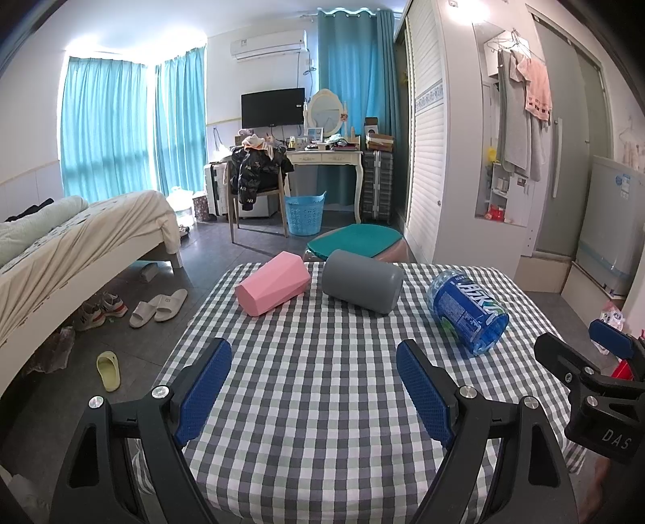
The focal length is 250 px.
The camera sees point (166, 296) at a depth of 119.7 cm.
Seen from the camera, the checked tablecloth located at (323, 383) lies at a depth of 24.1 cm.
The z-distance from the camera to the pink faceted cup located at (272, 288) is 32.8 cm.
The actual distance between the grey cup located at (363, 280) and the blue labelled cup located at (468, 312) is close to 14.3 cm.
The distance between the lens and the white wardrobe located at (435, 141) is 111.8 cm.
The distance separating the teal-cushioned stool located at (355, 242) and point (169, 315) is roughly 99.4 cm.
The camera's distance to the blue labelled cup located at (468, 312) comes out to 25.0 cm.
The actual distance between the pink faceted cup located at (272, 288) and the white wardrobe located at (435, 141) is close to 133.0 cm.
